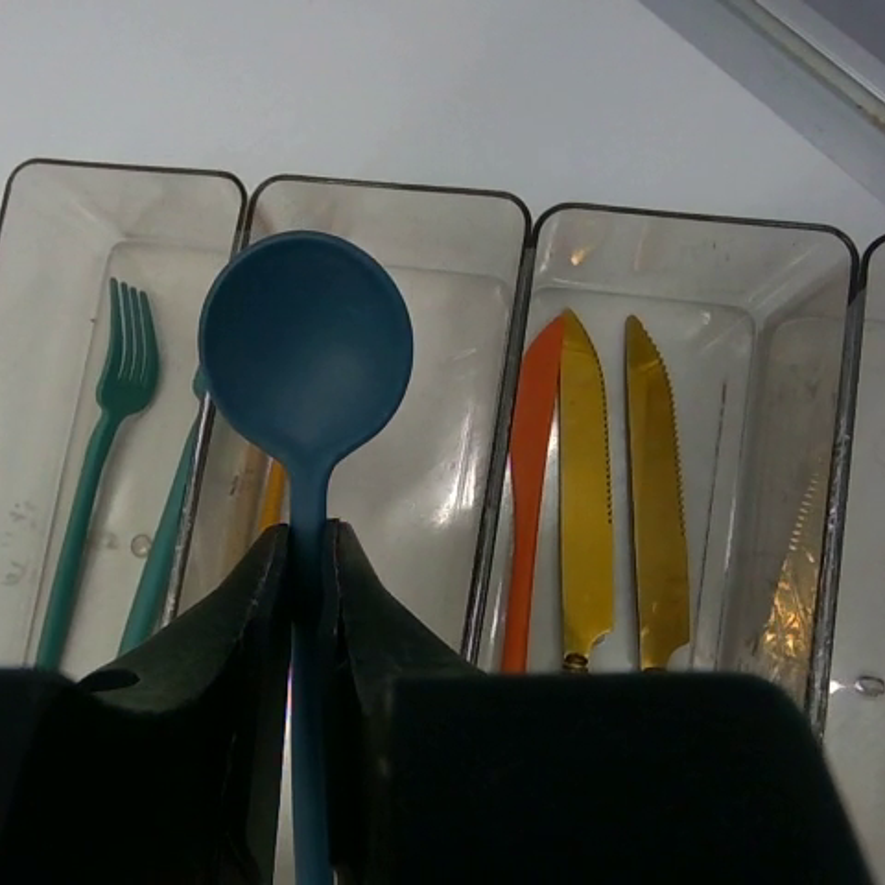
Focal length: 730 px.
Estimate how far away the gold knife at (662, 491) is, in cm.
22.5
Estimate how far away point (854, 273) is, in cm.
17.4
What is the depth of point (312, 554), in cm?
13.2
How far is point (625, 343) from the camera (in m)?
0.237
